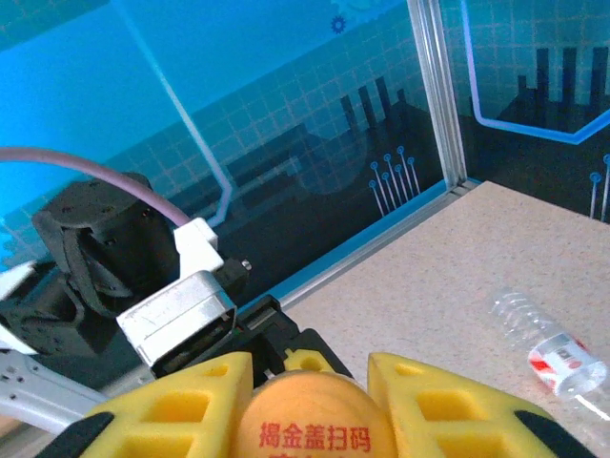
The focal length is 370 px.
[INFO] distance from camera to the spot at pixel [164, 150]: 65.5 cm
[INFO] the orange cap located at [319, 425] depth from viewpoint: 6.1 cm
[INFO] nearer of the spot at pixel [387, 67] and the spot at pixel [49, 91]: the spot at pixel [49, 91]
